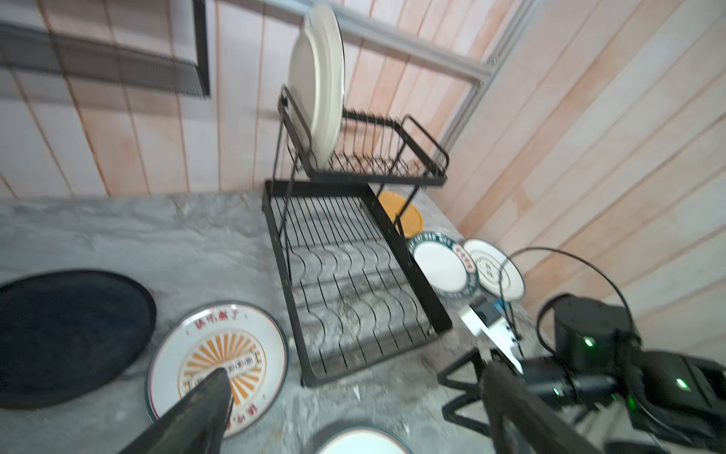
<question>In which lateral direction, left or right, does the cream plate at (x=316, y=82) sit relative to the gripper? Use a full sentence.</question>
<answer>Relative to my fingers, the cream plate at (x=316, y=82) is on my left.</answer>
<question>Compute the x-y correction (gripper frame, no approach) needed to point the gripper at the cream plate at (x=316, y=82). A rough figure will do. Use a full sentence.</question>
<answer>In the end effector's frame, pointing the fingers straight at the cream plate at (x=316, y=82) calls for a shift of 4 centimeters to the left and 10 centimeters up.</answer>
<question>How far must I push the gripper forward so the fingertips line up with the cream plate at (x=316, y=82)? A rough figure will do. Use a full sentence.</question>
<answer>Ignoring sideways offset, the cream plate at (x=316, y=82) is ahead of the fingertips along the gripper's pointing direction by 28 centimeters.</answer>
